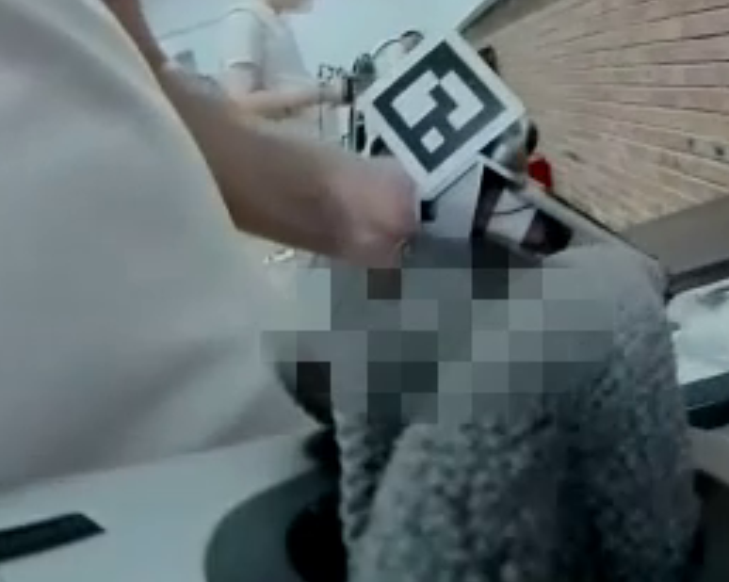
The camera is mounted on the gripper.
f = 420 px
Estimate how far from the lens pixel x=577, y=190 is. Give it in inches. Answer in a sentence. Pixel x=577, y=190 has a depth from the camera of 69.5 inches.
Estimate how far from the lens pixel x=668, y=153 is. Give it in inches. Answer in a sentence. Pixel x=668, y=153 has a depth from the camera of 37.4 inches.
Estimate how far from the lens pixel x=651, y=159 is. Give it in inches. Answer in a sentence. Pixel x=651, y=159 has a depth from the camera of 41.3 inches.
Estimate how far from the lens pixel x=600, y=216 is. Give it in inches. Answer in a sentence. Pixel x=600, y=216 has a depth from the camera of 62.5 inches.
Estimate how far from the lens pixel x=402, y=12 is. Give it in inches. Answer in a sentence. Pixel x=402, y=12 has a depth from the camera of 137.0 inches.
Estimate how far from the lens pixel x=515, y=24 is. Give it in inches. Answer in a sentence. Pixel x=515, y=24 has a depth from the camera of 74.0 inches.
